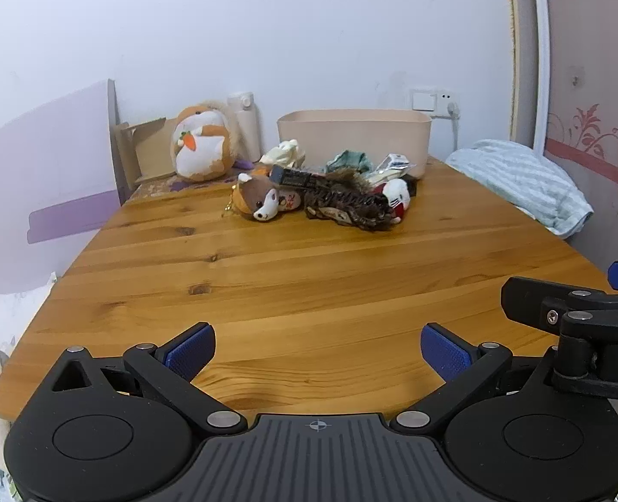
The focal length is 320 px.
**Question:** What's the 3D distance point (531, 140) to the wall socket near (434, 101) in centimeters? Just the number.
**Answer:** 42.9

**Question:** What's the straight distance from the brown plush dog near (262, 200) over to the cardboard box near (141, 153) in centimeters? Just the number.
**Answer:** 50.7

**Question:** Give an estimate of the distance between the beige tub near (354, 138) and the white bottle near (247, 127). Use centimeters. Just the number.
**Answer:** 31.5

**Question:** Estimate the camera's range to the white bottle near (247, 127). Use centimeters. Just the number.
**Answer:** 74.9

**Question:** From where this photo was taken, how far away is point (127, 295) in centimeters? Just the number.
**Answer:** 34.4

